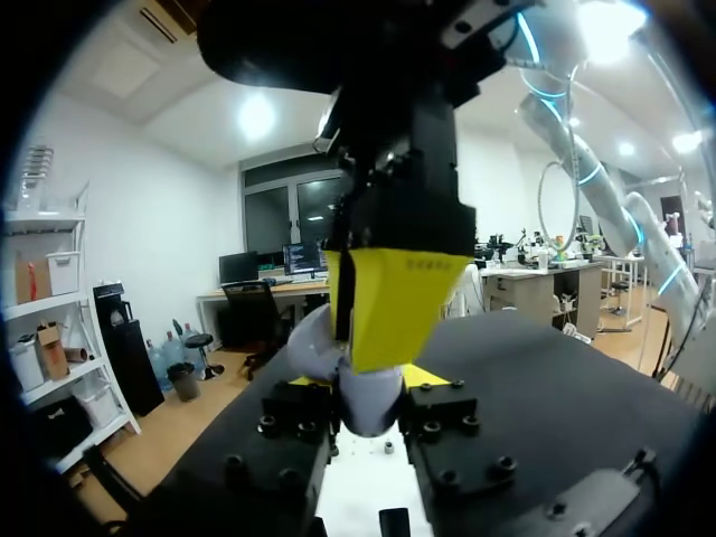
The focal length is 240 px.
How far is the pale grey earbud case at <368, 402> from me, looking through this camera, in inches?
2.8 in
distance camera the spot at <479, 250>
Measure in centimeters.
165.7 cm
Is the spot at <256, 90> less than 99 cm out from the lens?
no
